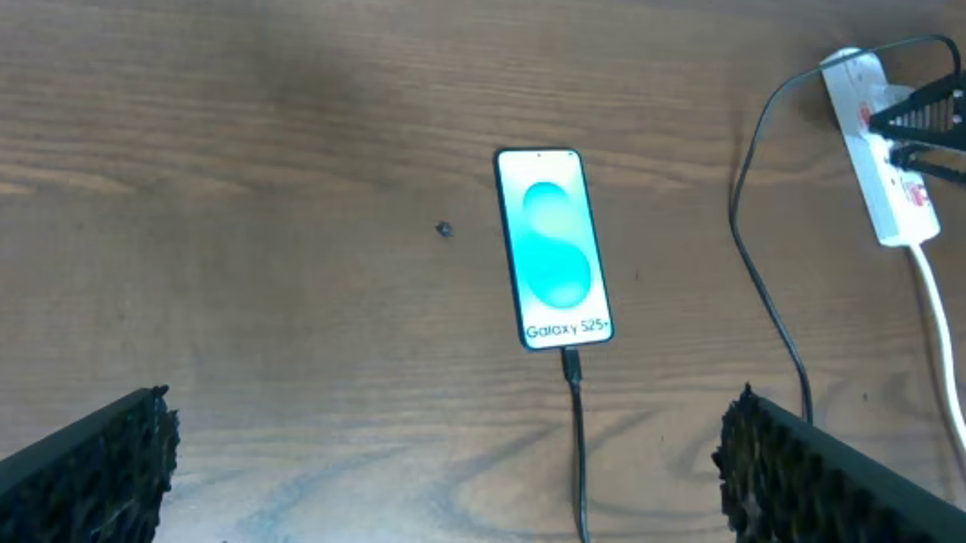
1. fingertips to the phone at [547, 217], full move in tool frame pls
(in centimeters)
right: 7.5 cm, then down: 13.7 cm, then forward: 35.2 cm
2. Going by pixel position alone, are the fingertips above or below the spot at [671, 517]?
above
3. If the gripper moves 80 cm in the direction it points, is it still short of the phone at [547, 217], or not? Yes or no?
no
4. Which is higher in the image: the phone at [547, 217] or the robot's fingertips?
the phone at [547, 217]
